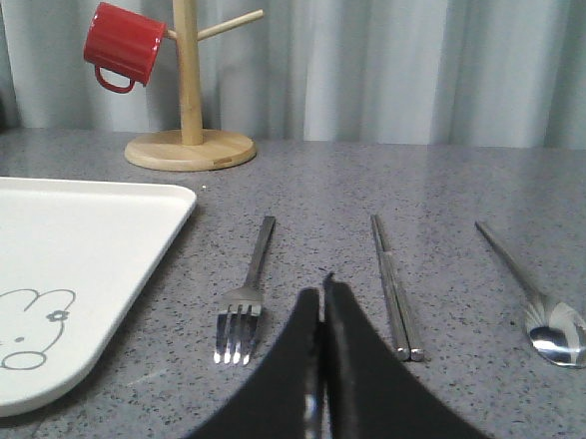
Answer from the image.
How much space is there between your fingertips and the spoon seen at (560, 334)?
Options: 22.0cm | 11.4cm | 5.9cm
22.0cm
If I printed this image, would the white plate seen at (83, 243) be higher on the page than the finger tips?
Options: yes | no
yes
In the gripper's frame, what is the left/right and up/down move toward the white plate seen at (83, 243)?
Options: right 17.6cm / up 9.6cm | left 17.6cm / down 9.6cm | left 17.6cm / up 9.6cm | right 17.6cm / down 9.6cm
left 17.6cm / down 9.6cm
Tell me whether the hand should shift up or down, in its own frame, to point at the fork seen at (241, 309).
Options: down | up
down
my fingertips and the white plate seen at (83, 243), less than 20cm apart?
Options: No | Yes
No
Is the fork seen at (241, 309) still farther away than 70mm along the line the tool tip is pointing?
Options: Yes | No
Yes
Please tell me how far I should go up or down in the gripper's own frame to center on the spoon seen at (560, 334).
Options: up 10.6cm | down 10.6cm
down 10.6cm
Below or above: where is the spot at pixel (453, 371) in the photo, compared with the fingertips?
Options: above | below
below
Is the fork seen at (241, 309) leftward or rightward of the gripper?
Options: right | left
left
